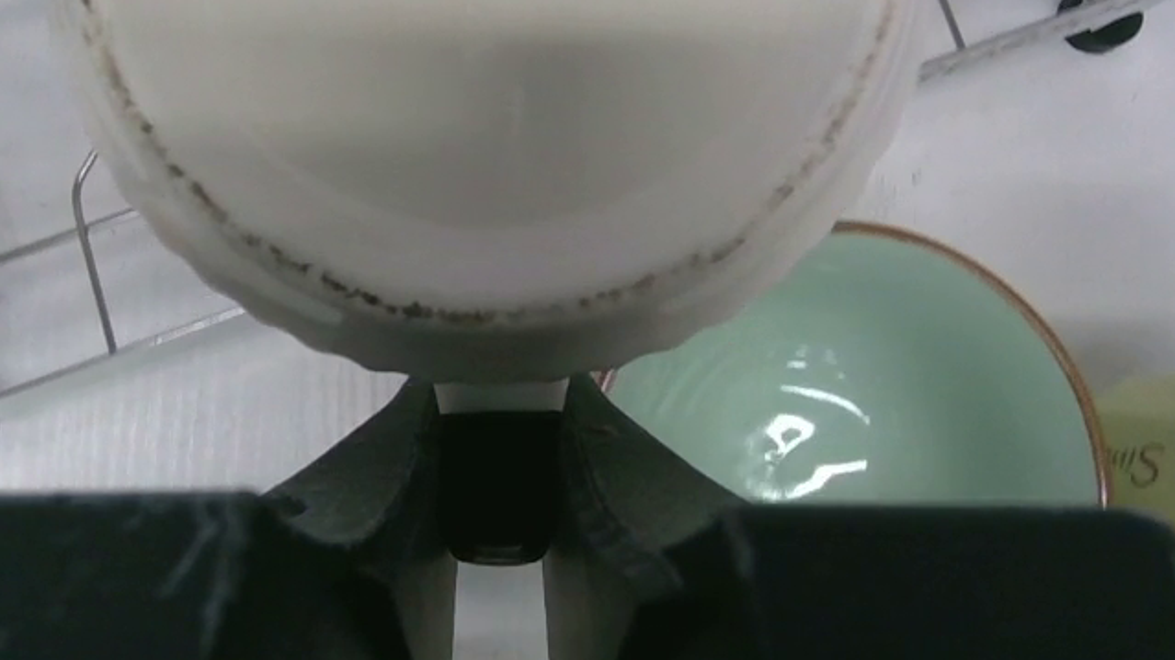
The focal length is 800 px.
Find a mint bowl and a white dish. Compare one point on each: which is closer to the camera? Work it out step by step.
Mint bowl: at (868, 383), depth ~ 20.4 cm
White dish: at (482, 70), depth ~ 7.9 cm
Comparison: 7.9 < 20.4
Closer to the camera: white dish
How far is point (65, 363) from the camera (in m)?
0.239
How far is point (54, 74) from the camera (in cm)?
25.0
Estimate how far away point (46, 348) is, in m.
0.239
